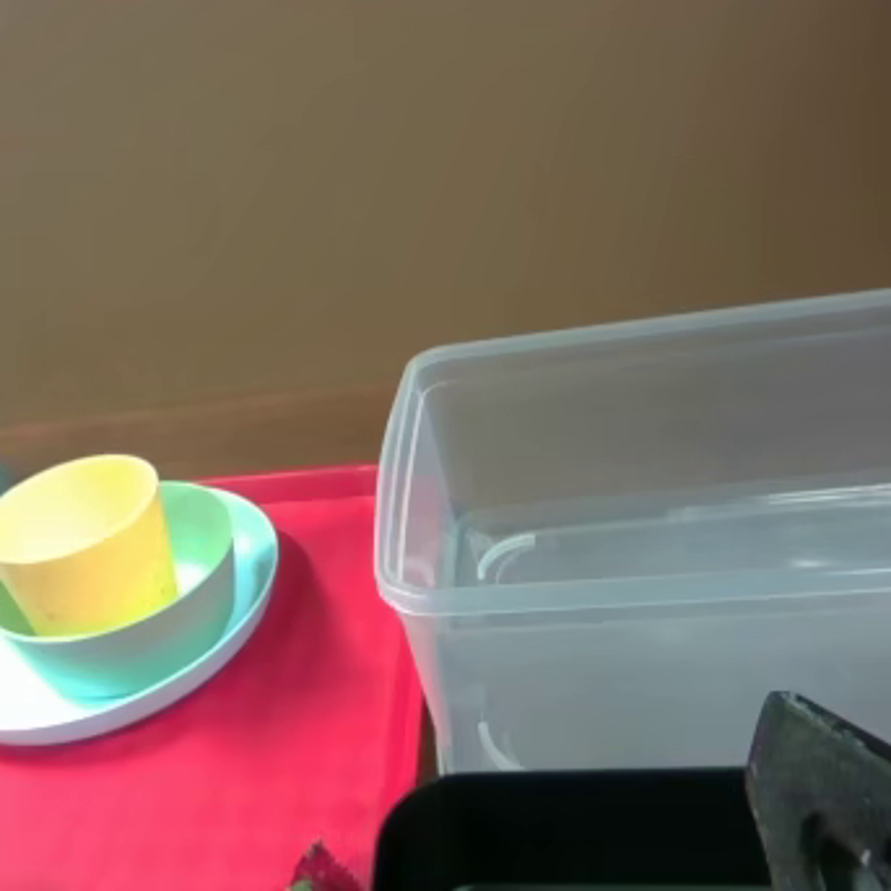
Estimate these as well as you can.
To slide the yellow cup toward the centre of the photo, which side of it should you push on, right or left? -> left
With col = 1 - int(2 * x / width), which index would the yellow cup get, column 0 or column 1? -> column 1
